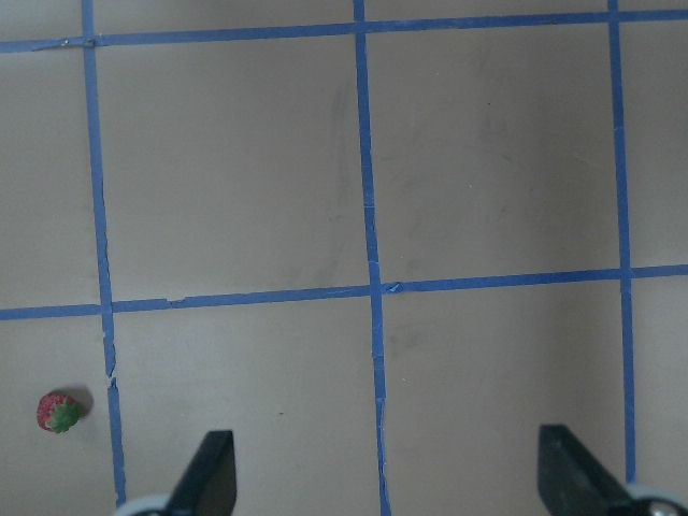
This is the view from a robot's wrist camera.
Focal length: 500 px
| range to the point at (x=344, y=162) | 45 centimeters |
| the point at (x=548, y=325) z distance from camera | 46 centimeters |
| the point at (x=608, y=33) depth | 45 centimeters |
